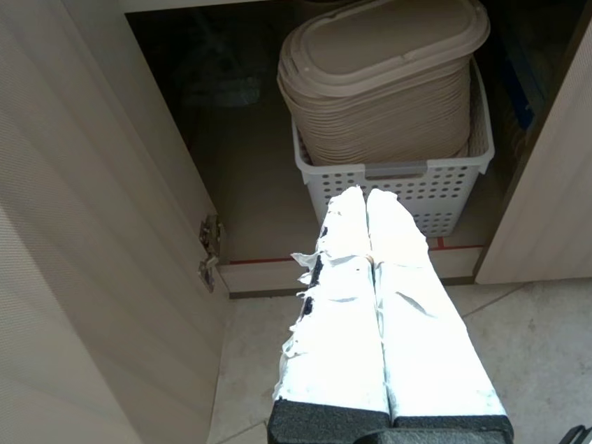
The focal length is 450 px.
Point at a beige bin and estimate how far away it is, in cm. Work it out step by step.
Location: (374, 57)
Edges: (278, 82), (469, 71)
Span in the image = √((469 - 278)² + (82 - 71)²) = 191 px
Real span ≈ 22.8 cm
Depth = focal length × real span / span in the image = 450 × 22.8 / 191 = 53.7 cm
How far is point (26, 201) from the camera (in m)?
0.310
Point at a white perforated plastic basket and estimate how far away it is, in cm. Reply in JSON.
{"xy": [430, 183], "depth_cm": 62.1}
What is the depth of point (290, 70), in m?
0.532
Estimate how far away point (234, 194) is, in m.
0.823
